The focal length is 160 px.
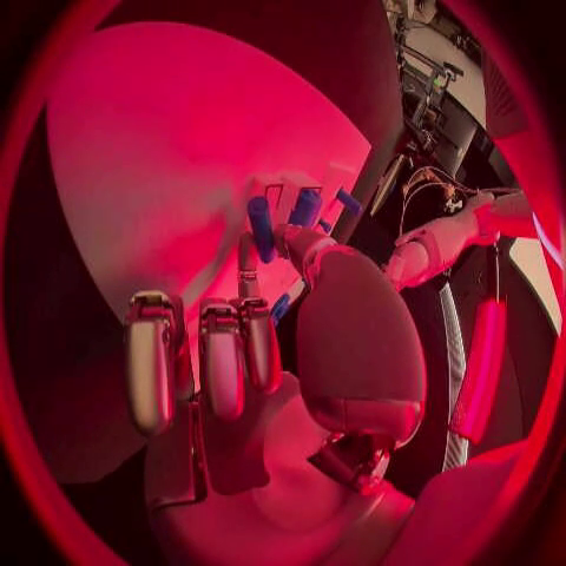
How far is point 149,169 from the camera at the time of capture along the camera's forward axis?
52 millimetres

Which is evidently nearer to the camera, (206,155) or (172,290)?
(206,155)

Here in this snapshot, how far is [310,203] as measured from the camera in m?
0.128

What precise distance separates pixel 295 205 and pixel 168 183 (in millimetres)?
100

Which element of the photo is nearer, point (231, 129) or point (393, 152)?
point (231, 129)

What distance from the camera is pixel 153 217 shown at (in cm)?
6.7

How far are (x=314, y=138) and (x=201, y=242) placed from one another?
0.123 metres

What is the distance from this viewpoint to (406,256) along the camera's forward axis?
313 mm

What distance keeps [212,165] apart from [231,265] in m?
0.079

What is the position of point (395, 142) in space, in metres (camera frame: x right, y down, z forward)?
(0.394, -0.379, 0.363)

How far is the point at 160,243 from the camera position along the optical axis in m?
0.079

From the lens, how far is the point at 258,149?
0.302 feet

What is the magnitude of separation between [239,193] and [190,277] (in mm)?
64

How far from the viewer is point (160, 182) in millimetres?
60

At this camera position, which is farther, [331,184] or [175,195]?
[331,184]

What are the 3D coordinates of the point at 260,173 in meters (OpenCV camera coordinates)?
(-0.014, -0.065, 0.106)

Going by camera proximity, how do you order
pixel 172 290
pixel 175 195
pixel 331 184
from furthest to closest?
pixel 331 184
pixel 172 290
pixel 175 195

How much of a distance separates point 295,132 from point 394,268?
362mm

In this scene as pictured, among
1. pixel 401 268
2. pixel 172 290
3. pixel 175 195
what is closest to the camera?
pixel 175 195

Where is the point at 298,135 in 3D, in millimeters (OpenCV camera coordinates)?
(16, -97, 107)

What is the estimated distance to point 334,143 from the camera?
14.7 cm

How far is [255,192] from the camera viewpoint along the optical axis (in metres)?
0.109

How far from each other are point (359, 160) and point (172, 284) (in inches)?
12.18
